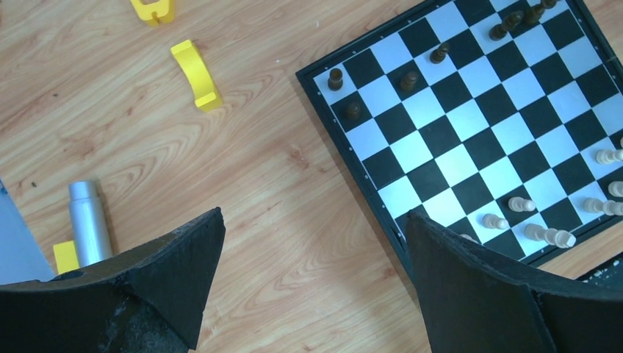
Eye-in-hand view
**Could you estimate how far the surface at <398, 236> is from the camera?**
about 34.7 centimeters

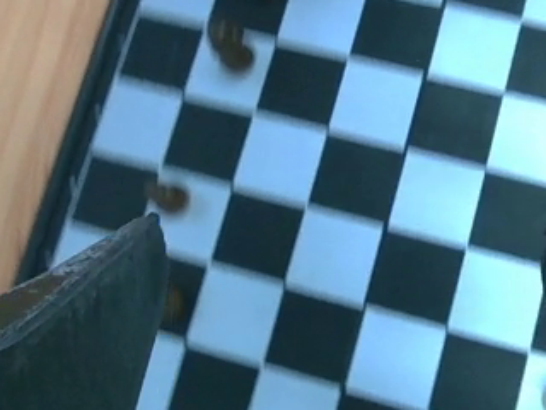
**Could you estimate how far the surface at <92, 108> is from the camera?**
about 35.9 centimeters

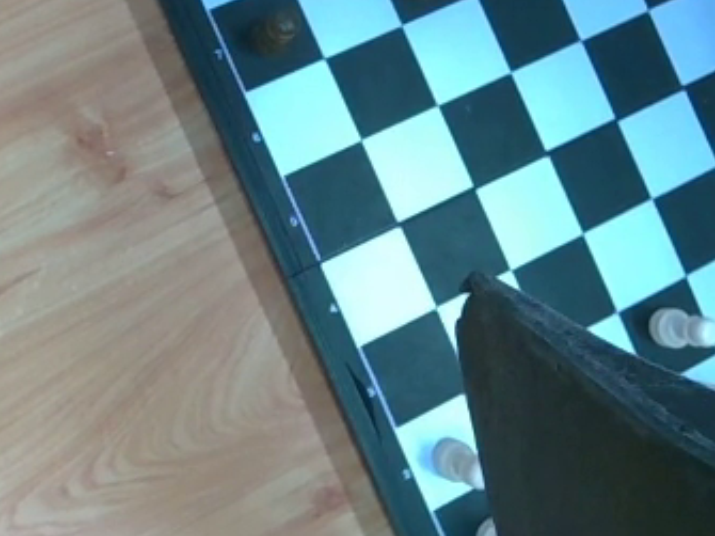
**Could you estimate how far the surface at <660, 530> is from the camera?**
about 9.4 centimeters

